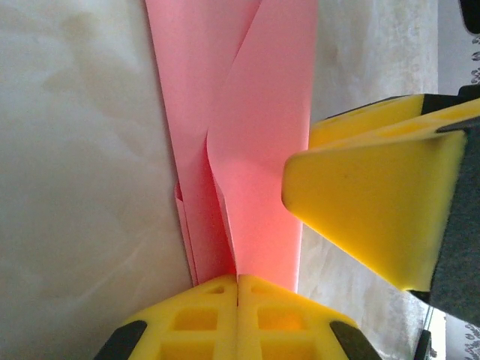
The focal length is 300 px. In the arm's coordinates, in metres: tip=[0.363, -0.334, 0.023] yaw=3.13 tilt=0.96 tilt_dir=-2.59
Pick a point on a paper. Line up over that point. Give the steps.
Paper: pixel (262, 135)
Where the gripper would land: (220, 284)
Error right in the image ~ 0.010 m
Error up in the image ~ 0.050 m
Image right, in the arm's axes = (cos(yaw), sin(yaw)) = (cos(3.13), sin(3.13)) = (-1.000, 0.012)
Image up, in the arm's axes = (-sin(yaw), cos(yaw)) = (-0.012, -1.000)
Move = error right * image right + error up * image up = 0.010 * (-1.000, 0.012) + 0.050 * (-0.012, -1.000) = (-0.011, -0.050) m
New position = tip + move = (0.363, -0.334) + (-0.011, -0.050) = (0.352, -0.384) m
Length of the move = sqrt((-0.011)**2 + (-0.050)**2) = 0.051 m
Lined up to begin with (within 0.02 m)? 0.051 >= 0.02, so no
